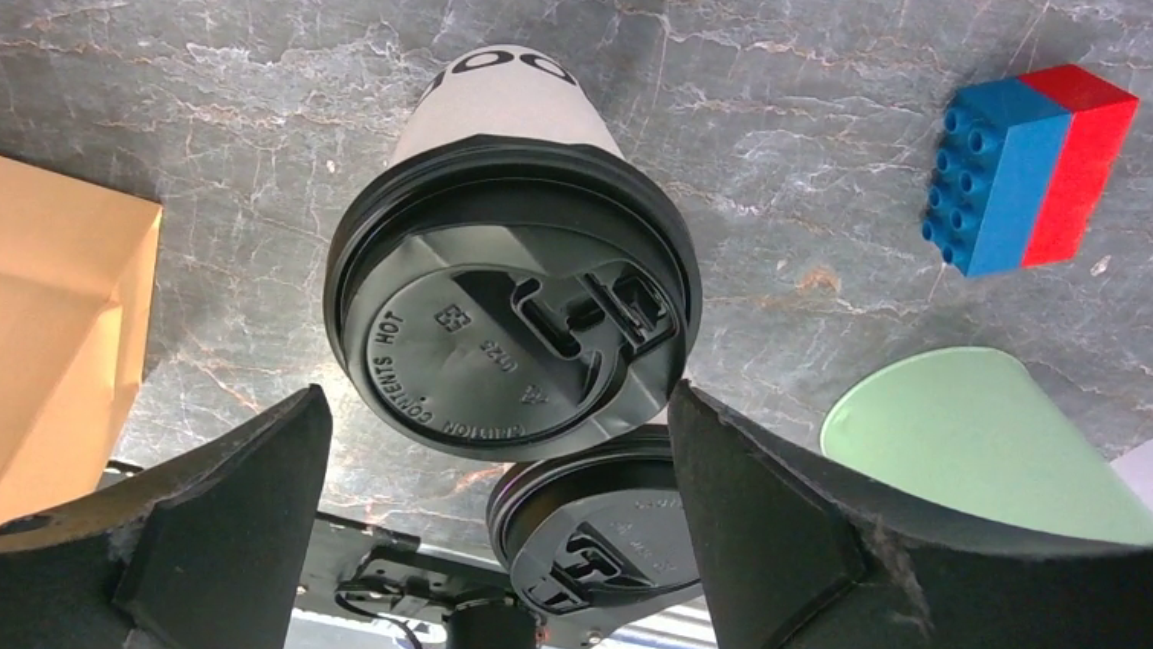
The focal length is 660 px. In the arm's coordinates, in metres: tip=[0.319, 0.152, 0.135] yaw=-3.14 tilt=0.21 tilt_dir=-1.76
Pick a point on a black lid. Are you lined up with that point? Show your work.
Black lid: at (515, 284)
Spot straight below the gripper: (497, 376)
Gap right in the picture ≈ 0.004 m
Gap up in the picture ≈ 0.027 m
Picture right, in the arm's axes = (cos(yaw), sin(yaw)) = (cos(-3.14), sin(-3.14)) = (-1.000, -0.002)
Picture up, in the arm's axes = (-sin(yaw), cos(yaw)) = (0.002, -1.000)
Move = gap right * picture right + gap up * picture up = 0.004 * (-1.000, -0.002) + 0.027 * (0.002, -1.000) = (-0.004, -0.027) m
Target = tip + move = (0.319, 0.152) + (-0.004, -0.027) = (0.315, 0.125) m
Length of the move = sqrt((-0.004)^2 + (-0.027)^2) = 0.027 m
Lined up (within 0.02 m)? 0.027 >= 0.02, so no
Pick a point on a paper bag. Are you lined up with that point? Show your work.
Paper bag: at (6, 251)
Spot straight below the gripper: (497, 376)
Gap right in the picture ≈ -0.158 m
Gap up in the picture ≈ -0.009 m (as if seen from straight overhead; perspective puts the point's pixel above the landing spot)
Picture right, in the arm's axes = (cos(yaw), sin(yaw)) = (cos(-3.14), sin(-3.14)) = (-1.000, -0.002)
Picture up, in the arm's axes = (-sin(yaw), cos(yaw)) = (0.002, -1.000)
Move = gap right * picture right + gap up * picture up = -0.158 * (-1.000, -0.002) + (-0.009) * (0.002, -1.000) = (0.158, 0.009) m
Target = tip + move = (0.319, 0.152) + (0.158, 0.009) = (0.477, 0.161) m
Length of the move = sqrt(0.158^2 + 0.009^2) = 0.158 m
Lined up (within 0.02 m)? 0.158 >= 0.02, so no
